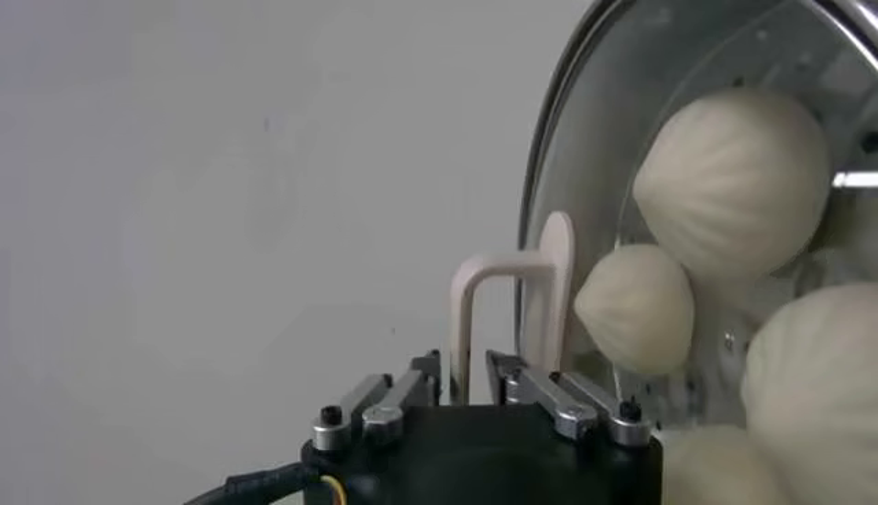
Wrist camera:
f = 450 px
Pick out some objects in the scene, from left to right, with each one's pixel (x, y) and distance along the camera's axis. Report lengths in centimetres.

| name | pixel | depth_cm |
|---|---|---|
| metal steamer pot | [626, 67] | 23.1 |
| white steamed bun | [637, 303] | 24.0 |
| white steamed bun | [714, 464] | 17.8 |
| white steamed bun | [736, 183] | 16.2 |
| white steamed bun | [810, 384] | 12.0 |

